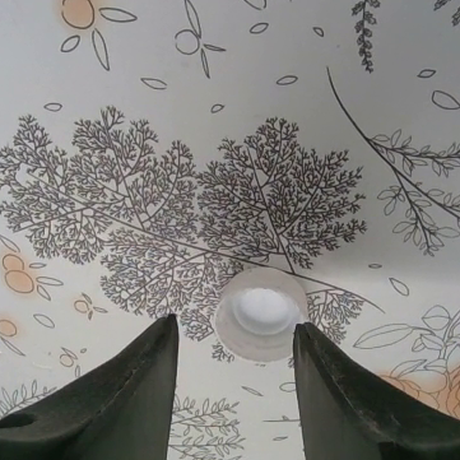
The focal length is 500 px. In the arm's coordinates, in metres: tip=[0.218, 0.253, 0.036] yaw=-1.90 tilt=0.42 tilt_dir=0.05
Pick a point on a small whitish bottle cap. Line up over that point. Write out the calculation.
Small whitish bottle cap: at (261, 311)
Going straight down, the gripper lands at: (247, 290)
Error right in the image ≈ 0.005 m
Error up in the image ≈ -0.008 m
Image right, in the arm's axes = (cos(yaw), sin(yaw)) = (cos(-1.90), sin(-1.90)) = (-0.323, -0.946)
Image up, in the arm's axes = (-sin(yaw), cos(yaw)) = (0.946, -0.323)
Move = error right × image right + error up × image up = 0.005 × (-0.323, -0.946) + (-0.008) × (0.946, -0.323) = (-0.009, -0.002) m
New position = tip + move = (0.218, 0.253) + (-0.009, -0.002) = (0.209, 0.251) m
Distance to move = √((-0.009)² + (-0.002)²) = 0.009 m
Already lined up (within 0.02 m)? 0.009 < 0.02, so yes
